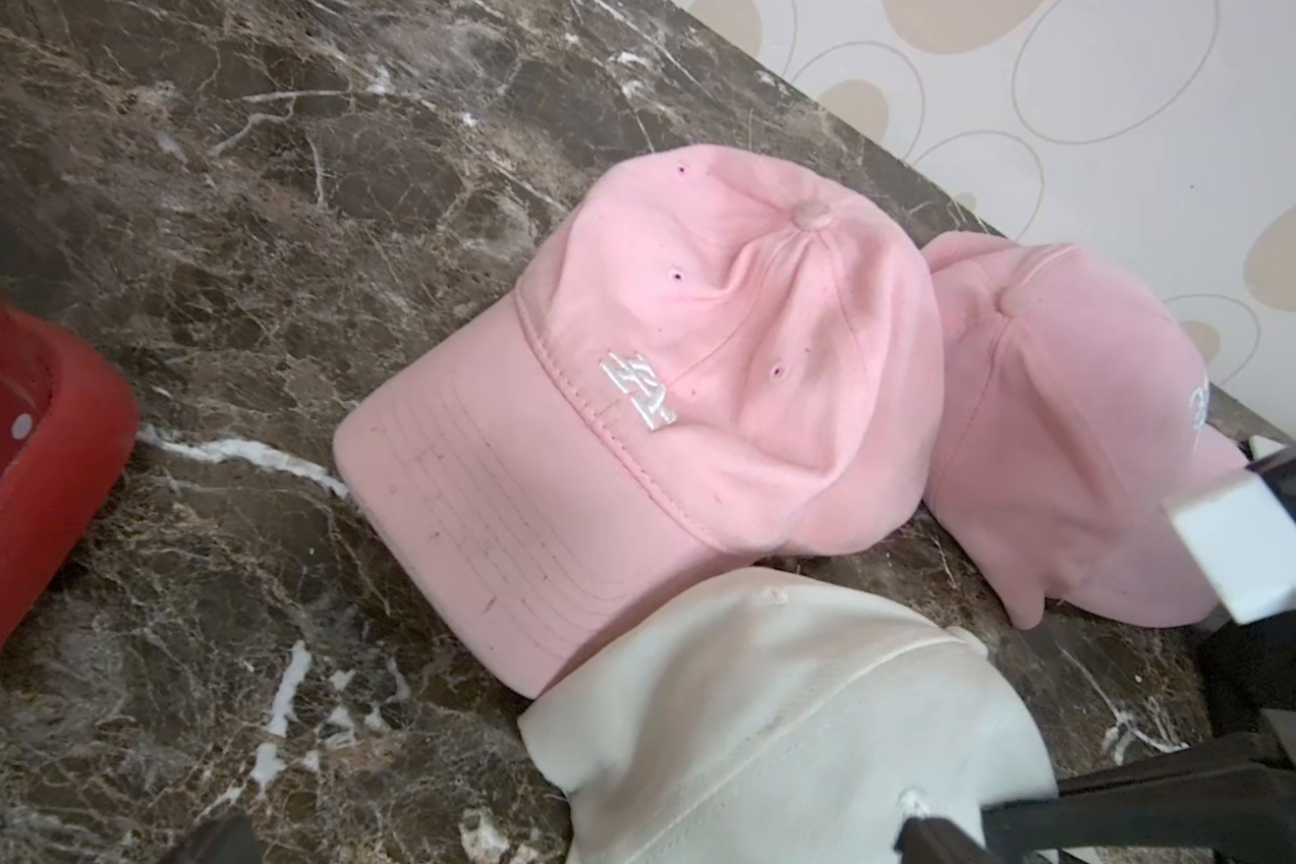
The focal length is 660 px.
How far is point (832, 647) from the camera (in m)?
0.191
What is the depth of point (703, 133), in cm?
39.5
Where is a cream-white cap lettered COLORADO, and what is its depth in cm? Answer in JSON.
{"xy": [788, 716], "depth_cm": 18.1}
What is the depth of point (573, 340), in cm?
22.4
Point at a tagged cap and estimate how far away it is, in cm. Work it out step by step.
Location: (676, 417)
Edges: (539, 250), (772, 552)
Apparent size = √((772 - 539)² + (552 - 250)²) = 381 px
Actual size ≈ 13.0 cm
Distance from the camera = focal length · actual size / apparent size = 660 · 13.0 / 381 = 22.5 cm
